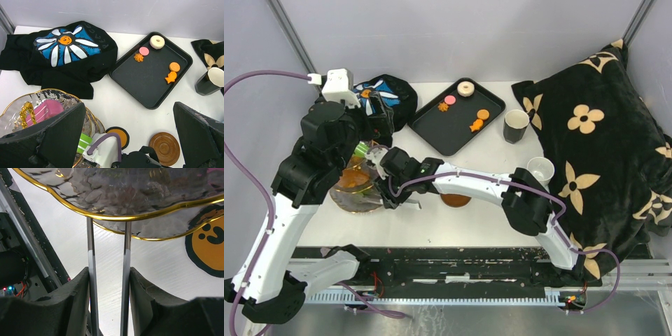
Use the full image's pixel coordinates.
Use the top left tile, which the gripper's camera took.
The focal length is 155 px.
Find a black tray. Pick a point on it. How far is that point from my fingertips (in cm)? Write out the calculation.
Where the fingertips would meet: pixel (129, 105), depth ≈ 14.9 cm
Black tray: pixel (148, 85), depth ≈ 62.2 cm
Forward = object depth - fingertip depth = 62.2 - 14.9 = 47.3 cm
Right of the fingertips ≈ 7.3 cm
Down from the fingertips ≈ -2.0 cm
Total distance = √(forward² + right² + down²) = √(47.3² + 7.3² + (-2.0)²) = 47.9 cm
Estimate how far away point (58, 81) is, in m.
0.532
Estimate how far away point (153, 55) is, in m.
0.697
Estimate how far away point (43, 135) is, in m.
0.078
